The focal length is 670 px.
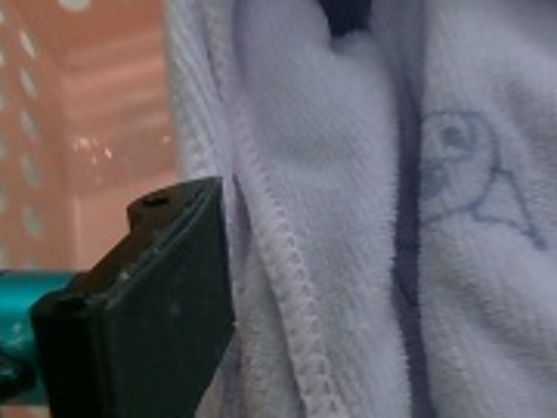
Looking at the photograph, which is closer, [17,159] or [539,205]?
[539,205]

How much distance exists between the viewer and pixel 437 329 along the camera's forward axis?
3.57 inches

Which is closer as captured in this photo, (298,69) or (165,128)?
(298,69)

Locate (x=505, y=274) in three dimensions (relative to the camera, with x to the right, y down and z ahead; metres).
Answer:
(0.031, 0.009, 0.088)

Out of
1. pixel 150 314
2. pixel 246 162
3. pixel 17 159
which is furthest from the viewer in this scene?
pixel 17 159

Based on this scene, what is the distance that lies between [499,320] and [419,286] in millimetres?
13

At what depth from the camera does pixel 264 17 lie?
0.116 metres

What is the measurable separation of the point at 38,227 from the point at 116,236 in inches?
0.81

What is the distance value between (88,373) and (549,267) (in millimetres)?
59

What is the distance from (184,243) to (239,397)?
3.2 cm

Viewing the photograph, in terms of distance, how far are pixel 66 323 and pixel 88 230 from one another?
5.57 inches

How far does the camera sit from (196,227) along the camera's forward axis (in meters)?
0.088

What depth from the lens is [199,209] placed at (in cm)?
9.1

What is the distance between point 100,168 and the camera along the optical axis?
217 mm

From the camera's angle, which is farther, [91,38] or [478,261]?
[91,38]

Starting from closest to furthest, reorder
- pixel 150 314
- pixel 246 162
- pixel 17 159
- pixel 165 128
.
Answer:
1. pixel 150 314
2. pixel 246 162
3. pixel 17 159
4. pixel 165 128

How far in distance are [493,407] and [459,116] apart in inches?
1.59

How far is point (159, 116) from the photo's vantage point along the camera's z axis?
0.221 meters

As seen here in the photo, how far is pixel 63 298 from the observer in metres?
0.072

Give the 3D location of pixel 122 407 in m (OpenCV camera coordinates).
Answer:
(-0.015, 0.020, 0.072)

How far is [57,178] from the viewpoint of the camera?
21.1 cm

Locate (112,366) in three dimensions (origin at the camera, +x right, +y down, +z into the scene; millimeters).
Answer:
(-16, 15, 70)

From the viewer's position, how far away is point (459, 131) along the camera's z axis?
9.4 cm
